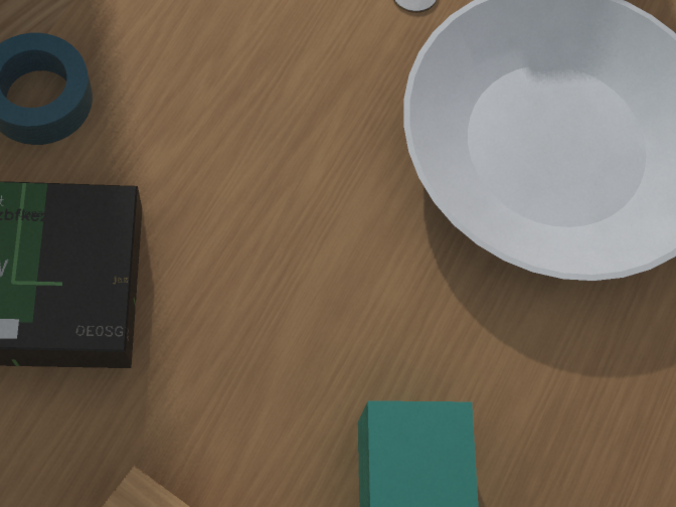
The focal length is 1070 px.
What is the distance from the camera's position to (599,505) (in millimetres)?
476

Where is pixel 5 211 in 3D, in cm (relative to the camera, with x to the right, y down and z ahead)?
(-14.8, -1.9, 47.3)

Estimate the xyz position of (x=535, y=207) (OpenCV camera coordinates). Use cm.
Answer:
(9.7, -2.3, 52.4)

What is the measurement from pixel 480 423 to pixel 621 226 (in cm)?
12.1

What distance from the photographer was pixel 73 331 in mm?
456

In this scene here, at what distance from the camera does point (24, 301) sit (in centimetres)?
45.9

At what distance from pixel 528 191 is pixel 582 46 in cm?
8.9

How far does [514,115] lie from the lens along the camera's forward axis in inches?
21.35

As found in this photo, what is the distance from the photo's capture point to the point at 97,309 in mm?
460

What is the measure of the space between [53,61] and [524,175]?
23.9cm

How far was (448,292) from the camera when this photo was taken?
1.665 feet

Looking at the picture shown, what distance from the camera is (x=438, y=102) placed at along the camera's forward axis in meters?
0.529

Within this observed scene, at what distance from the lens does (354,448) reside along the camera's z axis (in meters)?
0.476

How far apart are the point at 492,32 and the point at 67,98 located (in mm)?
215

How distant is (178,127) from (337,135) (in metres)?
0.079

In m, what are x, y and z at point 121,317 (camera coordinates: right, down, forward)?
(-0.094, 0.028, 0.460)

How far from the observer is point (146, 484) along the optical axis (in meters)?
0.430
